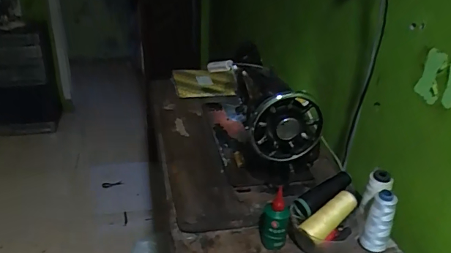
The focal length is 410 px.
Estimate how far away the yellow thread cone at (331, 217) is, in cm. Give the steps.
Opposite edges: (352, 193), (309, 236)
Real span ~ 10.4 cm
Apparent span = sqrt((352 - 309)**2 + (236 - 193)**2) = 61 px
Distance = focal length * real span / apparent span = 410 * 10.4 / 61 = 69.9 cm
